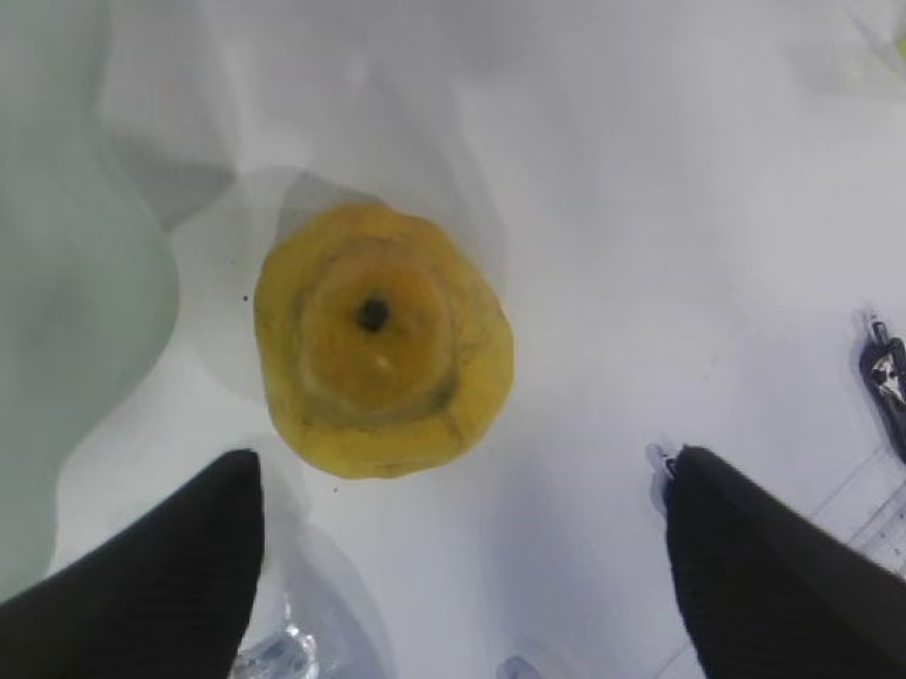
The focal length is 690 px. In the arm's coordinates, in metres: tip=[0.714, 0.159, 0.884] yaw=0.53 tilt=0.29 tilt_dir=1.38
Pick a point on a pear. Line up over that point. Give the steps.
Pear: pixel (384, 341)
Where the gripper would land: (429, 425)
Error right in the picture ≈ -0.012 m
Error up in the picture ≈ 0.025 m
Picture right, in the arm's axes = (cos(yaw), sin(yaw)) = (cos(0.53), sin(0.53)) = (0.863, 0.506)
Picture up, in the arm's axes = (-sin(yaw), cos(yaw)) = (-0.506, 0.863)
Move = error right * picture right + error up * picture up = -0.012 * (0.863, 0.506) + 0.025 * (-0.506, 0.863) = (-0.023, 0.016) m
Goal = tip + move = (0.714, 0.159) + (-0.023, 0.016) = (0.691, 0.175) m
Length of the move = sqrt((-0.023)^2 + 0.016^2) = 0.028 m
Lined up before the move (within 0.02 m)? 0.028 >= 0.02, so no
